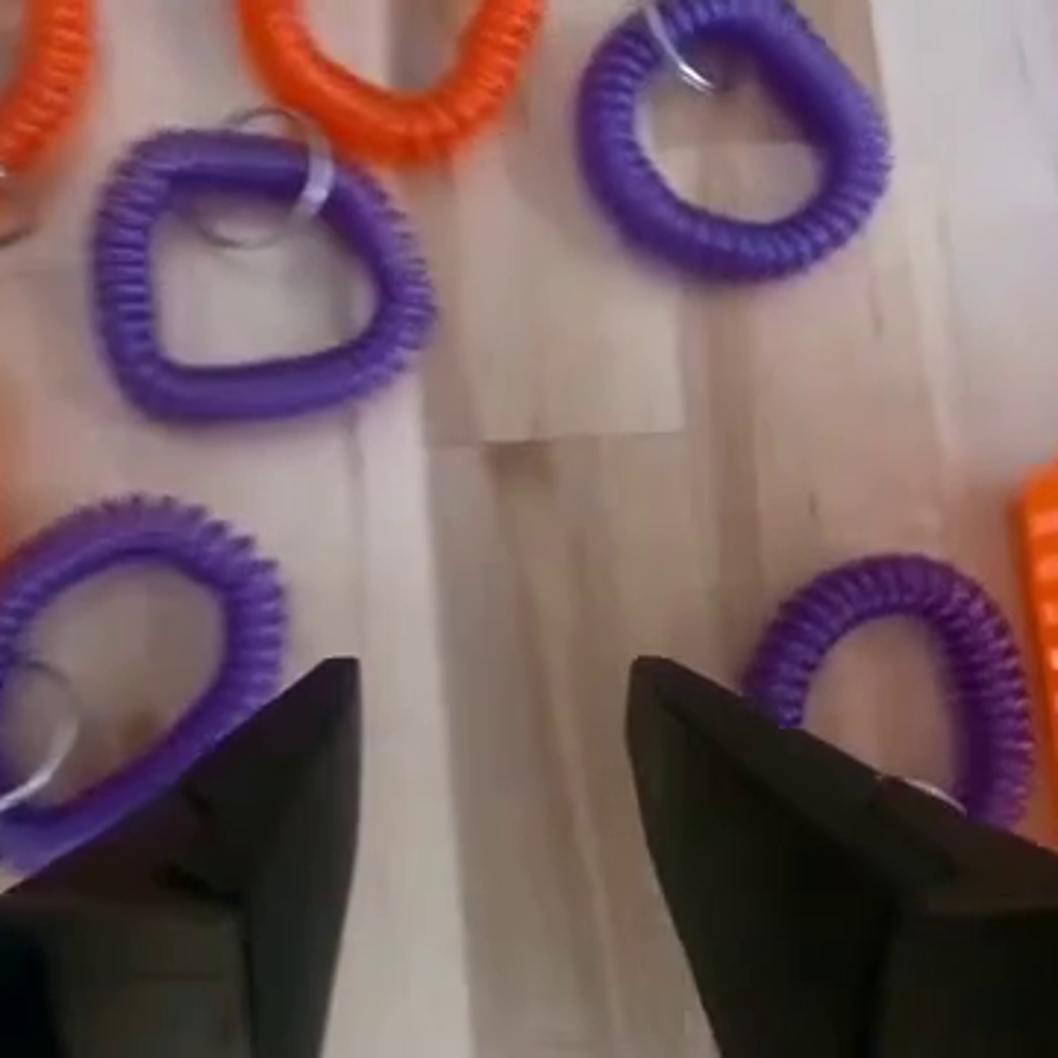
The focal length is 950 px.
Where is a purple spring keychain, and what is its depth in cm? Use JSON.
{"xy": [727, 248], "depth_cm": 15.5}
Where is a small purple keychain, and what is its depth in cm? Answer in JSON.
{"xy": [189, 163], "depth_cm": 14.7}
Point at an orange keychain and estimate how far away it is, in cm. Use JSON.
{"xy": [392, 130], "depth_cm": 15.2}
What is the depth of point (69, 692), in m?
0.144
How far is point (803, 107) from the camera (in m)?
0.163
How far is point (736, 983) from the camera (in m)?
0.080
